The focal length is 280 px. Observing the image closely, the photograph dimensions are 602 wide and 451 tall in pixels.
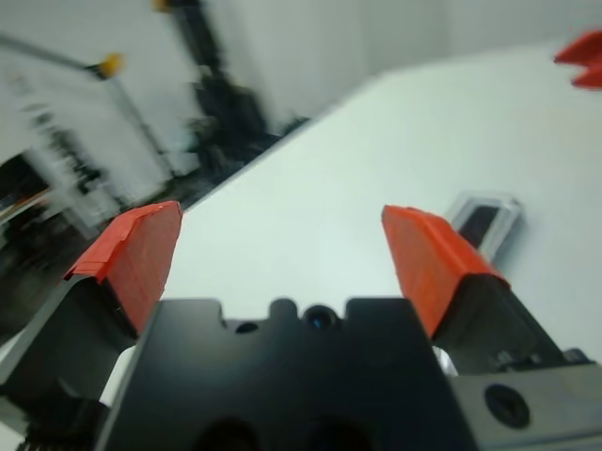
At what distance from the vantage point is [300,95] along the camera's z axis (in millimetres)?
3050

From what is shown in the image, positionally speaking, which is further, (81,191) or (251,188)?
(81,191)

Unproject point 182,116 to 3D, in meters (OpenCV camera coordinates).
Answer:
(-1.195, -1.438, 3.378)

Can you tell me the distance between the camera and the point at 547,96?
406 millimetres

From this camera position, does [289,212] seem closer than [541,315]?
No

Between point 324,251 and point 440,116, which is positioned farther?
point 440,116

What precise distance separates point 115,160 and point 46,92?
0.878 metres

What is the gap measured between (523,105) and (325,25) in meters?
2.918

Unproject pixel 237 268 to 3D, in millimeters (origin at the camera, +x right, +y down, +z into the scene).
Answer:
(-66, 46, 411)

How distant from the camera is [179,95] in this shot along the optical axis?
3.279 m

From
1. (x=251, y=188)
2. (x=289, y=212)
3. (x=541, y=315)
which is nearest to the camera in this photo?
(x=541, y=315)

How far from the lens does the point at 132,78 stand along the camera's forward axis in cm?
307.0

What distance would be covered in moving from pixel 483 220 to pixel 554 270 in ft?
0.213

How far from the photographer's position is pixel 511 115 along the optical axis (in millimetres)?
410

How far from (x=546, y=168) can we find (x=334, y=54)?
10.104 ft

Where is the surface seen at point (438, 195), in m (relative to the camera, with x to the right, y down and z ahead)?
(0.189, -0.049, 0.344)

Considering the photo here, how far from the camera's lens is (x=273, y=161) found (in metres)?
0.698

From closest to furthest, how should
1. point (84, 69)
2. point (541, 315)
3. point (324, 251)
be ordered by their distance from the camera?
point (541, 315) < point (324, 251) < point (84, 69)

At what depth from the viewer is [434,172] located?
0.383 m

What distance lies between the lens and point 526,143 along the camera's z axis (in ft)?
1.142

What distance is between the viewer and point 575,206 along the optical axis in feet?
0.829

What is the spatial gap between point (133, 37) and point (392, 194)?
12.079ft

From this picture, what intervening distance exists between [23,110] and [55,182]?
77.1 cm
